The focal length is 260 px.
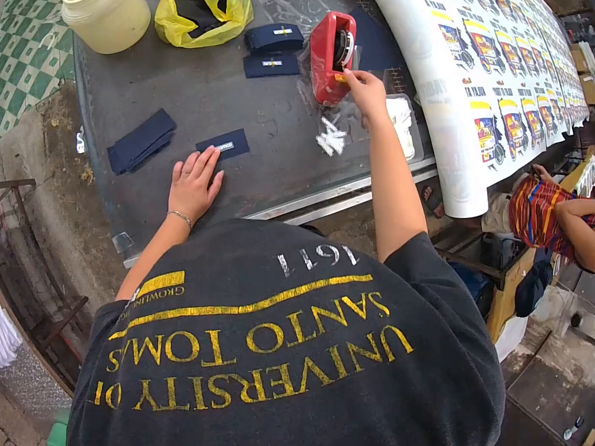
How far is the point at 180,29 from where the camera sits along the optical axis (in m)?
0.35

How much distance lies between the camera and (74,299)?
0.99 meters

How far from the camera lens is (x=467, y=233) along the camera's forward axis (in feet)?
5.44

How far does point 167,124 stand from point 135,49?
8.61 inches

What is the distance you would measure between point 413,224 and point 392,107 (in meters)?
0.35

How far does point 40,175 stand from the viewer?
35.11 inches

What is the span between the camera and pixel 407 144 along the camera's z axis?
1.928 feet

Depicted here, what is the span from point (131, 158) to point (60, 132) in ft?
3.74

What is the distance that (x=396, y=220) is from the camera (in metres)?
0.36

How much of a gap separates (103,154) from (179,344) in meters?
0.48

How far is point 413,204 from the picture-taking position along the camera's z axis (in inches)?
13.96

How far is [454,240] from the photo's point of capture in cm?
157.1

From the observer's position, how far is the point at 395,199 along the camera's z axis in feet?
1.19

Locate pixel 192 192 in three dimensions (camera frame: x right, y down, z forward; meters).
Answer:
(-0.197, -0.057, 0.456)

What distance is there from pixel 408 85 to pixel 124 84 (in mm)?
704

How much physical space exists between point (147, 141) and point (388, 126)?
17.99 inches

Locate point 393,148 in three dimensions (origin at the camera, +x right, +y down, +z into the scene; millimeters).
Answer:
(152, -114, 371)

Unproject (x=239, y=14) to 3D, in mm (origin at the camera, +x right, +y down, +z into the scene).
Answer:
(-98, -408, 371)
